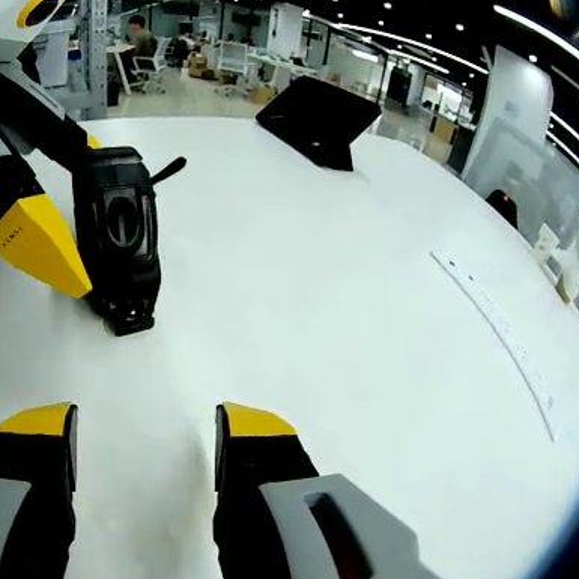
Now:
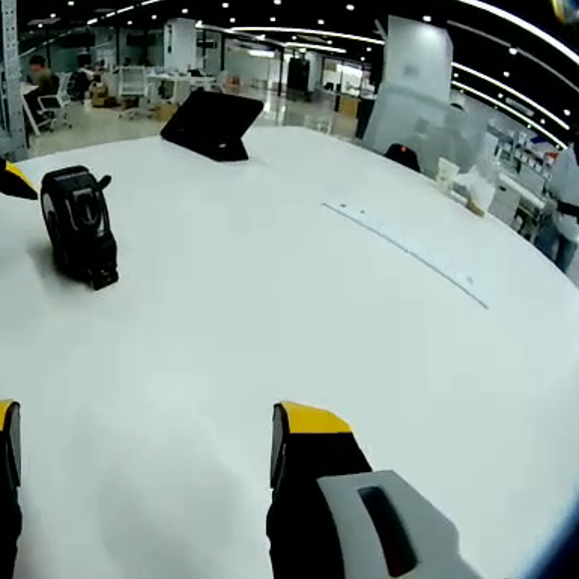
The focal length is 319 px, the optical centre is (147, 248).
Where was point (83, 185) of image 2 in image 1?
[123, 184]
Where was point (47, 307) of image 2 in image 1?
[45, 343]
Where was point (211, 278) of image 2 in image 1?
[282, 353]
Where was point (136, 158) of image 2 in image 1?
[225, 140]
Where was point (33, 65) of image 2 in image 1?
[133, 24]
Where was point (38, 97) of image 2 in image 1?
[133, 56]
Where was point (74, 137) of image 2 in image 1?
[166, 104]
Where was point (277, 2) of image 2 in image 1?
[387, 6]
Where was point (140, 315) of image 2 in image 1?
[166, 394]
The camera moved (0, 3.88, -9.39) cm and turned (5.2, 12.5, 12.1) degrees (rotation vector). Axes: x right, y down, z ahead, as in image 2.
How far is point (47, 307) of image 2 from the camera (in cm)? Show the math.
Match in image 1: (45, 343)
Lens distortion: too large to triangulate
Estimated depth ≈ 24.8 cm
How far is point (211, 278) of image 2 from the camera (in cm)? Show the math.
Match in image 1: (282, 353)
Lens distortion: too large to triangulate
Estimated depth ≈ 27.9 cm
